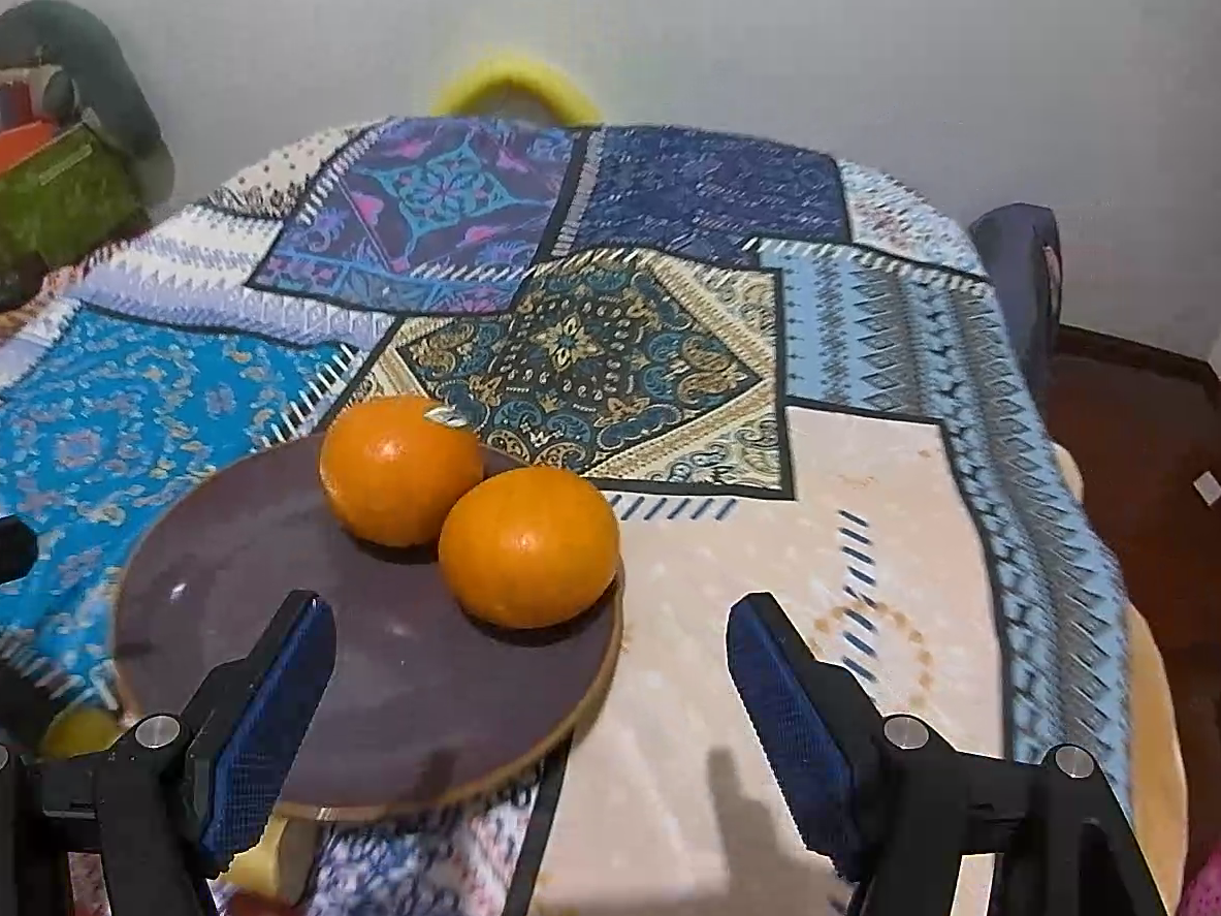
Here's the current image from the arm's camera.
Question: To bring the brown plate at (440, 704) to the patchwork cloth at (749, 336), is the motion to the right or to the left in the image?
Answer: right

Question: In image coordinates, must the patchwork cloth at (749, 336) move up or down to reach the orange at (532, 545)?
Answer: down

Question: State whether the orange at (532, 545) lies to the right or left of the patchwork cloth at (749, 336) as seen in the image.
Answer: left

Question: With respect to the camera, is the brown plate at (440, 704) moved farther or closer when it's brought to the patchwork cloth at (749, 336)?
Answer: farther

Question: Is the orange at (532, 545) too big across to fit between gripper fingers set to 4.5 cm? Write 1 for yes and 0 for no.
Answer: 1

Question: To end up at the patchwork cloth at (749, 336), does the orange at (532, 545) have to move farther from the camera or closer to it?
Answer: farther

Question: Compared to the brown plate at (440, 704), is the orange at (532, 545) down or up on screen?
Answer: up

